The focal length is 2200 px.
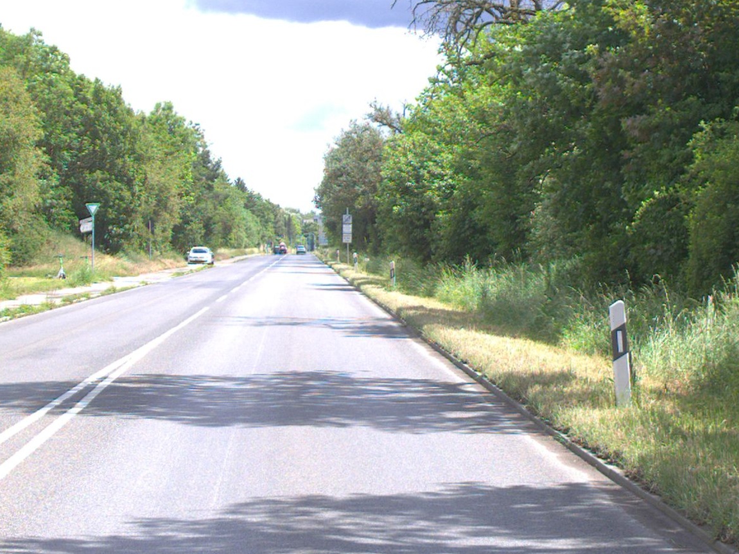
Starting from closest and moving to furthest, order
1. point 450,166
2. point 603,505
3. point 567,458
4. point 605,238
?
1. point 603,505
2. point 567,458
3. point 605,238
4. point 450,166

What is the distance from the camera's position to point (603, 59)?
127 feet

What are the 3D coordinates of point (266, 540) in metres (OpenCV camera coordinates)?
(-0.54, 1.38, 11.64)

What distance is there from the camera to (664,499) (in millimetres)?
13245

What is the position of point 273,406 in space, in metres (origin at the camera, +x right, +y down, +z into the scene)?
(-0.92, 1.24, 21.14)

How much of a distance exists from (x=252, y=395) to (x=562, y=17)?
63.8ft

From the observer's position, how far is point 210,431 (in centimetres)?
1858

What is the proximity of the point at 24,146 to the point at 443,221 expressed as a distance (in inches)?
564

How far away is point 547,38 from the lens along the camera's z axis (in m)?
41.0

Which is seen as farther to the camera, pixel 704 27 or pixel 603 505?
pixel 704 27

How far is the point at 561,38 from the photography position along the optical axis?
130 ft

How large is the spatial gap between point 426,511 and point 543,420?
22.6 ft

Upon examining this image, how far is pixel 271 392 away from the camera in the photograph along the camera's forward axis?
75.9 ft

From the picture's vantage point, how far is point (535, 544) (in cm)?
1170

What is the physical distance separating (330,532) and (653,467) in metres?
2.92

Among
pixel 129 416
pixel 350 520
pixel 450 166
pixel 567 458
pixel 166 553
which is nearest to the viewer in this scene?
pixel 166 553

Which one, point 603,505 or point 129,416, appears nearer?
point 603,505

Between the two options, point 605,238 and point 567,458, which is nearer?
point 567,458

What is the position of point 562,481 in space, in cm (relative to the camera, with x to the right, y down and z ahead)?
(128, 135, 1470)

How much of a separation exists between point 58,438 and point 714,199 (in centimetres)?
1511

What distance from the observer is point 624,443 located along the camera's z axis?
50.9ft

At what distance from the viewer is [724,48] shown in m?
34.5

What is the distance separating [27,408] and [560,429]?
17.3 feet
